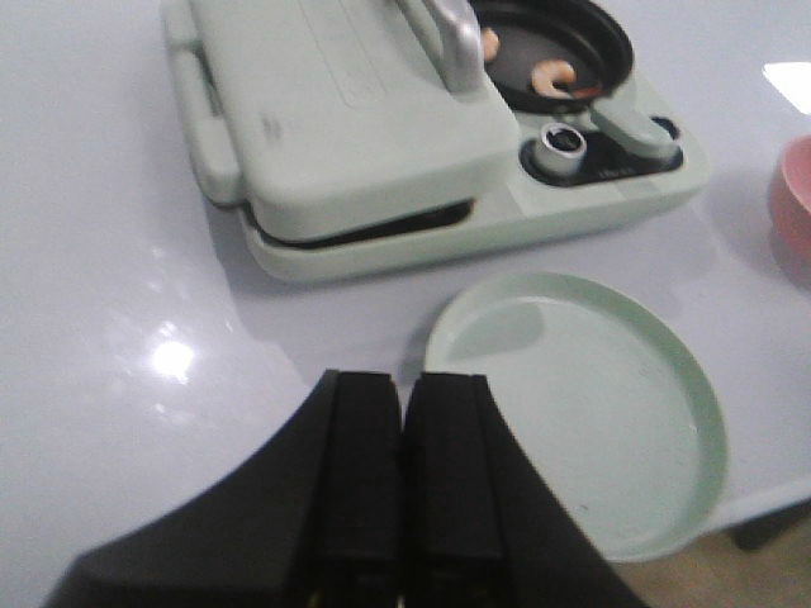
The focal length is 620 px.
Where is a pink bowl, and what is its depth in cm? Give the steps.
Location: (790, 193)
Opposite edges: (790, 143), (790, 246)
Apparent span = 246 - 143 = 103 px
True span: about 8.1 cm
Depth = focal length * true span / apparent span = 620 * 8.1 / 103 = 48.8 cm
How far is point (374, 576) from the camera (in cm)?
7.2
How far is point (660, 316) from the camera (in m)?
0.453
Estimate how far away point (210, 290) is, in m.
0.409
